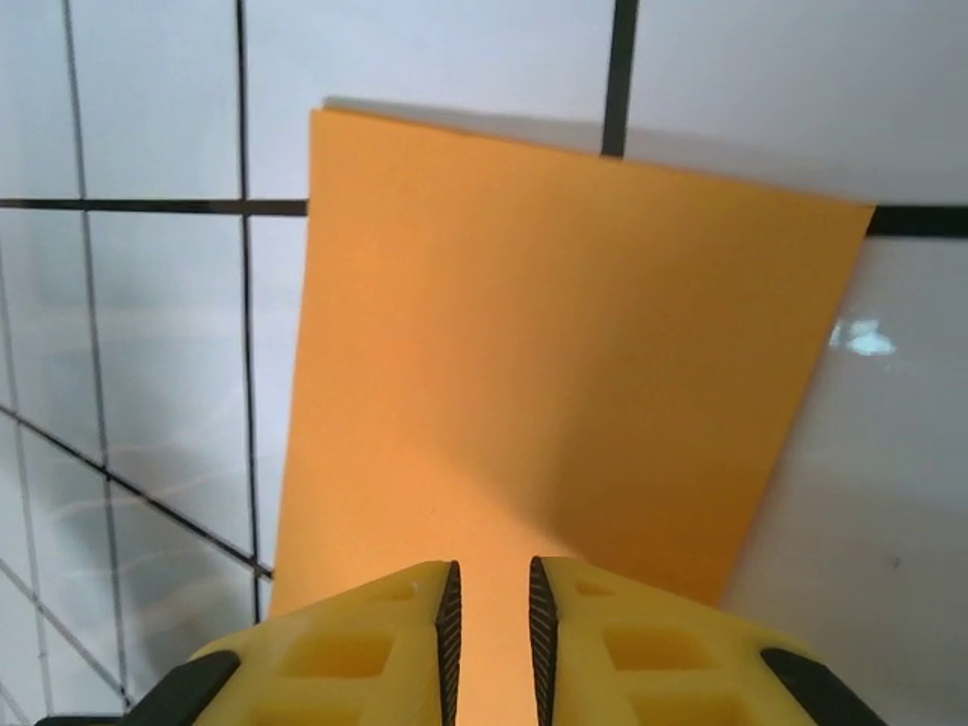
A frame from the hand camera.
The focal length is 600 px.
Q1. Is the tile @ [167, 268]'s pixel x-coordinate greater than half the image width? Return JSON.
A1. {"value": "no"}

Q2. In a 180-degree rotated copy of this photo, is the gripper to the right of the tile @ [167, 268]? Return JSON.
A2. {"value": "no"}

